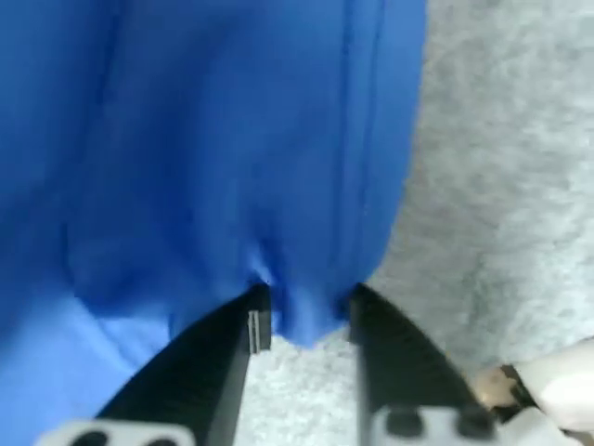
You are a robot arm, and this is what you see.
The camera sees the spot at (147, 365) at a depth of 3.7in.
The distance from the camera to the blue shirt at (223, 166) is 4.1in.
Between the spot at (558, 98) and the blue shirt at (223, 166), the distance is 3.3in.
For the spot at (537, 367) versus the spot at (492, 163), closer to the camera is the spot at (492, 163).
Looking through the camera, the spot at (418, 231) is about 4.7in away.
